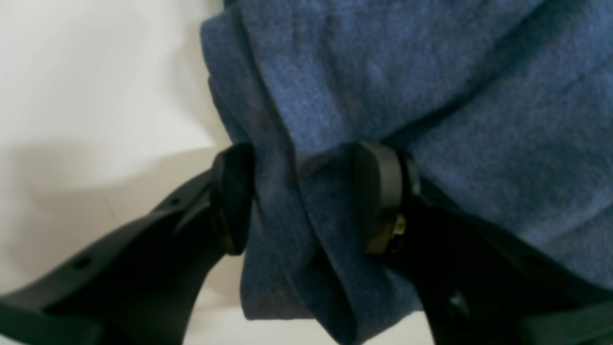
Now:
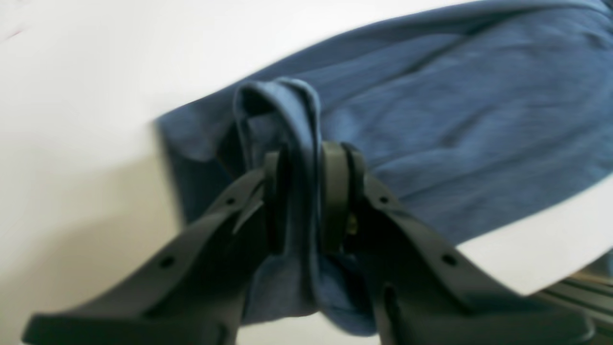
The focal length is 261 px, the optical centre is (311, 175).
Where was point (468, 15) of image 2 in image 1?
out of view
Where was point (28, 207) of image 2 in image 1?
[53, 54]
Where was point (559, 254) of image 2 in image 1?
out of view
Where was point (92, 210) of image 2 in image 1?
[135, 67]
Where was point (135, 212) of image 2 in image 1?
[194, 78]
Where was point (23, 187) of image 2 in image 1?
[42, 22]
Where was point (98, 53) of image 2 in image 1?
out of view
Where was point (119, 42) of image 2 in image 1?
out of view
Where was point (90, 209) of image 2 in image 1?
[131, 65]
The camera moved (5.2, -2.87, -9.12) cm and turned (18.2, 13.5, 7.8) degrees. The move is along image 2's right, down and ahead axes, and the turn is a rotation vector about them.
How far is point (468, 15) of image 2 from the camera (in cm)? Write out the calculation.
Same point in image 1: out of view, so can't triangulate
Estimated depth ≈ 23.0 cm
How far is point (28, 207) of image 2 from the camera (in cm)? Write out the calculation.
Same point in image 1: (53, 54)
Lens distortion: too large to triangulate
Estimated depth ≈ 19.9 cm
